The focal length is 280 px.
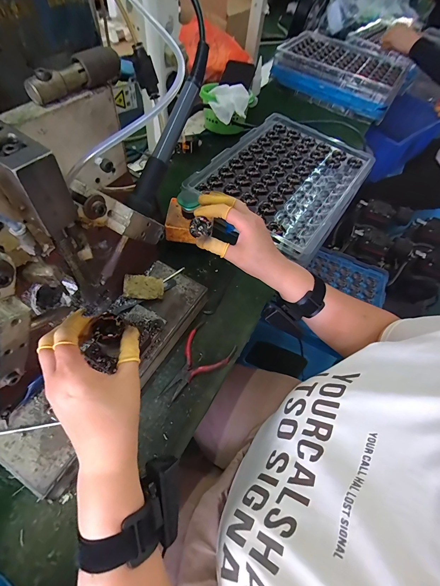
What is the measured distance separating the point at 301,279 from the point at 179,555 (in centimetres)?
43.5

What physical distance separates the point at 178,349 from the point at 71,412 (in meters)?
0.194

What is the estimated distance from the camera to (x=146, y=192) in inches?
9.03

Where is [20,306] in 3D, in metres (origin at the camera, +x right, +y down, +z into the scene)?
(-0.120, 0.008, 0.170)

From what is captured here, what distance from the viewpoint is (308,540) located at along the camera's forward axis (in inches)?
8.12

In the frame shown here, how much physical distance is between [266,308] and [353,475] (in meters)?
0.246

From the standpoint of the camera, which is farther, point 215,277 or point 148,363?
point 215,277

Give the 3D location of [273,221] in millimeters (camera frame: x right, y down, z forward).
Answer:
(98, -131, 514)

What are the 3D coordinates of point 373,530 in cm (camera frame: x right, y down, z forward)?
(10.1, 15.7, 18.5)

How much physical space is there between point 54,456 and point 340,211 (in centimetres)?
57.5

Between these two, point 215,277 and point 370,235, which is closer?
point 215,277

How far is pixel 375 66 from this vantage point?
89.2 centimetres

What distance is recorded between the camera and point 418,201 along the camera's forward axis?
1.193 m

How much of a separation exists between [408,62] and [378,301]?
31.86 inches

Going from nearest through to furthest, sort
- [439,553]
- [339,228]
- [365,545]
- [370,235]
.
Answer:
[439,553] < [365,545] < [370,235] < [339,228]

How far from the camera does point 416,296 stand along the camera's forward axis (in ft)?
3.118

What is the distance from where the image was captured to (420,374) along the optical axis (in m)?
0.249

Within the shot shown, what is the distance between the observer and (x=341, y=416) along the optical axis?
0.268 m

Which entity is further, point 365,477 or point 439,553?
point 365,477

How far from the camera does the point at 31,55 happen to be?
0.613 feet

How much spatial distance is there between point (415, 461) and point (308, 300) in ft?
0.746

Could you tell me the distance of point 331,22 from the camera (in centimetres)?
122.2

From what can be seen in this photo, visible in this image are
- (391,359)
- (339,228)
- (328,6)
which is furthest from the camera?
(328,6)
